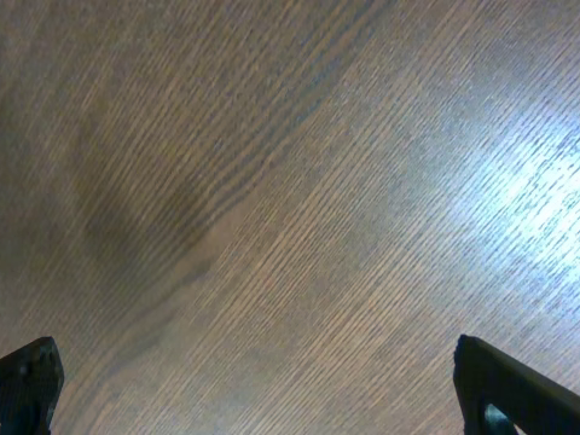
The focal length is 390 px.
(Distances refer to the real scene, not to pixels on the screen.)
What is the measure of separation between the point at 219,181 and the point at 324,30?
85 mm

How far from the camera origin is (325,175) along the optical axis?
0.637 ft

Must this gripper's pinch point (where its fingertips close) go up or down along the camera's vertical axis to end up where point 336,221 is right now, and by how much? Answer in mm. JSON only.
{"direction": "up", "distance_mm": 32}

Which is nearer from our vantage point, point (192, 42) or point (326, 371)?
point (192, 42)

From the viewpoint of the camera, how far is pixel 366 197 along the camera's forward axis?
0.197 meters

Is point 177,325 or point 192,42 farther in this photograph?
point 177,325

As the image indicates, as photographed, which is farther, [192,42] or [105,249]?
[105,249]

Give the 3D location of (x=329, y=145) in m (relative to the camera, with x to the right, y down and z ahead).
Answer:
(0.018, -0.034, 0.191)

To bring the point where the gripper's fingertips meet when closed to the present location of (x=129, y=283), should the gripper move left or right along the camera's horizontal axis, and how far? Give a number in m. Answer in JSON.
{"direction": "left", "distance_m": 0.076}

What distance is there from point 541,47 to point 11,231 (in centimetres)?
27.5

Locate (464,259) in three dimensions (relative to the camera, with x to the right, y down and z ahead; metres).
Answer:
(0.086, 0.021, 0.205)

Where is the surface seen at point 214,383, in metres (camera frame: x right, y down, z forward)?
(-0.043, 0.094, 0.217)

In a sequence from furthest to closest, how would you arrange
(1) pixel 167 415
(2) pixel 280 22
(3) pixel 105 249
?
(1) pixel 167 415 > (3) pixel 105 249 > (2) pixel 280 22

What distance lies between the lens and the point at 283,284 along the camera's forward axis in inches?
8.10

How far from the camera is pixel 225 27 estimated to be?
7.01 inches

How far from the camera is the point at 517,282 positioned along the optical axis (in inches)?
8.19

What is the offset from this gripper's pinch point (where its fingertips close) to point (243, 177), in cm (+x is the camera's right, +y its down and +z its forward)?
(-1.3, -5.5, 9.9)

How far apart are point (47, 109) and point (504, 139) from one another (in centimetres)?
22.2

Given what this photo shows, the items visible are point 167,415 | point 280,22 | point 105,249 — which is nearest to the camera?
point 280,22

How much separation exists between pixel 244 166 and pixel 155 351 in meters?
0.115

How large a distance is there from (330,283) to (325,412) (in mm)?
77

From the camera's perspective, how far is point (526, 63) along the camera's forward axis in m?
0.186

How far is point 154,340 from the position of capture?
0.211 m

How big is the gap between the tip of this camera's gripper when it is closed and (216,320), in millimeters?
121

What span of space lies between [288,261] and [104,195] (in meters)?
0.101

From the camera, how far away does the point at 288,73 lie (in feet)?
0.601

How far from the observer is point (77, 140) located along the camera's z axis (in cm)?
18.8
